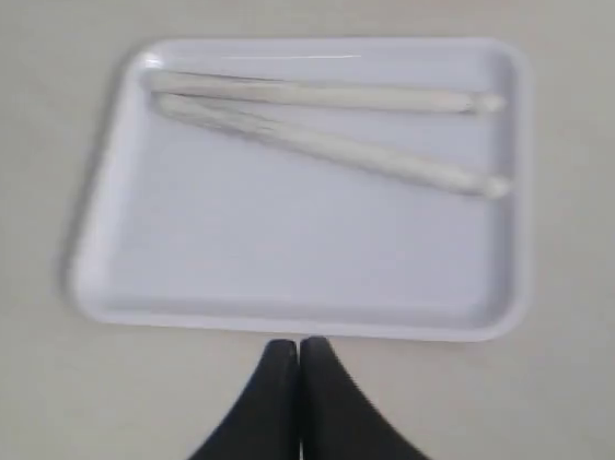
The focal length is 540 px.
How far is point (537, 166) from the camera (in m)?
0.34
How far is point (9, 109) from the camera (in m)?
0.38
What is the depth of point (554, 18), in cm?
36.5
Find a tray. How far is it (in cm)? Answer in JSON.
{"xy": [215, 230], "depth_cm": 33.5}
